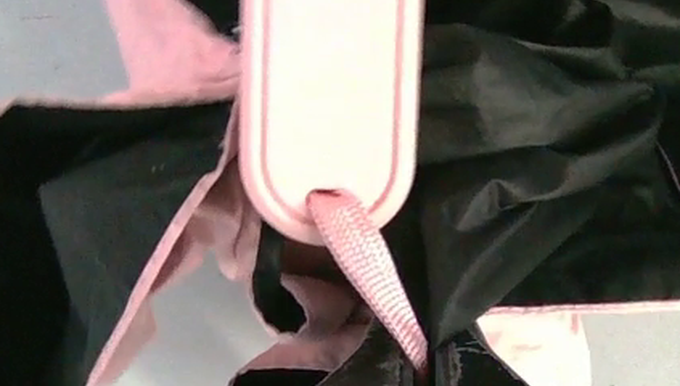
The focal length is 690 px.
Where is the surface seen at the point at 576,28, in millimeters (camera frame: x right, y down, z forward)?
(51, -36, 145)

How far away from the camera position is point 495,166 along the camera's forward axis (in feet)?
0.41

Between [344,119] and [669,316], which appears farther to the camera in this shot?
[669,316]

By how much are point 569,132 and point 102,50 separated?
23.6cm

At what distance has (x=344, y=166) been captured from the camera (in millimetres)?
108

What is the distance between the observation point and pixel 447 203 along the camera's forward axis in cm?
12.1

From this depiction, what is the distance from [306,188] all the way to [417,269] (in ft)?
0.08

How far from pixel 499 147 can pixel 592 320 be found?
16.6 cm

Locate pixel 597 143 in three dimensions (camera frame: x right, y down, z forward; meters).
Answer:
(0.052, -0.010, 0.133)

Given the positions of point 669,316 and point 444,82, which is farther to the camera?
point 669,316

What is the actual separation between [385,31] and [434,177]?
0.095ft

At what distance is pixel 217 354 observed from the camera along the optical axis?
0.837ft

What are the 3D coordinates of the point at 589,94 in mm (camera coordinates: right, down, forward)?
(50, -20, 133)

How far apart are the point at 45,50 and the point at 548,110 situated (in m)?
0.25

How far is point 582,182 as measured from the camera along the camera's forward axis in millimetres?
130

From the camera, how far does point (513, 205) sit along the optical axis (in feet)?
0.41

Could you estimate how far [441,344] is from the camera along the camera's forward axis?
0.11 meters

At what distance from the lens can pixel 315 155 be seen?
0.353 ft

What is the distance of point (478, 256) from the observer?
0.12 m

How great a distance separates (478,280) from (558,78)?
1.77 inches
